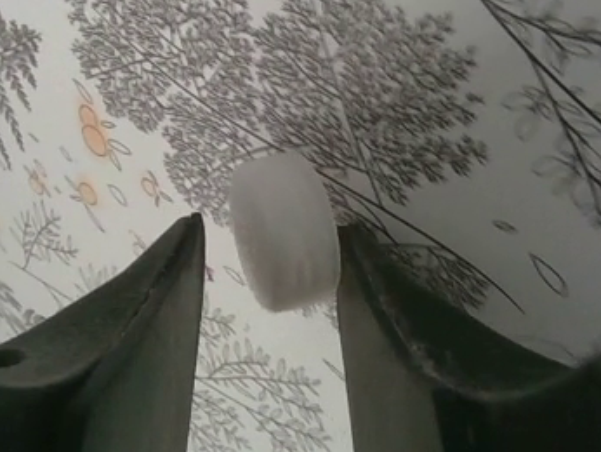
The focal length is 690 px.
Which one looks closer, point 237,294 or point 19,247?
point 237,294

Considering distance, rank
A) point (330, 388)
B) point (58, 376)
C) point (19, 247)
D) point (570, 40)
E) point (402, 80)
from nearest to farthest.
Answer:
point (58, 376), point (570, 40), point (402, 80), point (330, 388), point (19, 247)

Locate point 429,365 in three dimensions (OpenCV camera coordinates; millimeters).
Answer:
(14, 15, 74)

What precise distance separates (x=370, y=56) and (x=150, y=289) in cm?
5.9

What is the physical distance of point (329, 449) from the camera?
0.196 metres

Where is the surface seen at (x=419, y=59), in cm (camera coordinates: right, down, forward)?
(2.1, -2.9, 11.9)

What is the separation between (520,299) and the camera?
0.430 ft

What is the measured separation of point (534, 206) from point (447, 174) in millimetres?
17

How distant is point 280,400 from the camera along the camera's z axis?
0.201m

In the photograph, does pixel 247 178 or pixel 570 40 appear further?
pixel 247 178

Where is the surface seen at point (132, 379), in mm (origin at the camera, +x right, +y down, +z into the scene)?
(-19, 17, 78)

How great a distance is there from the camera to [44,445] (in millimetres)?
53

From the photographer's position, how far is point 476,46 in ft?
0.365

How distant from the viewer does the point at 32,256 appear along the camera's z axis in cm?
27.3

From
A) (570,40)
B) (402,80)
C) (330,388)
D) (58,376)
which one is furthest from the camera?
(330,388)

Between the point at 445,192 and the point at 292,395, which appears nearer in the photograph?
the point at 445,192

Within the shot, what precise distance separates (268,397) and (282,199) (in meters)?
0.086

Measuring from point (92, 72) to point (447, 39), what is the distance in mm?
110

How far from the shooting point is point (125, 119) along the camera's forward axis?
0.611 ft

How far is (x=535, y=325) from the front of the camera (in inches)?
5.18

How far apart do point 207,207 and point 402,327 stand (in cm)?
10.0

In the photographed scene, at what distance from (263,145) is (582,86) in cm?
7.3

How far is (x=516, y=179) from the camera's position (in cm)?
11.9
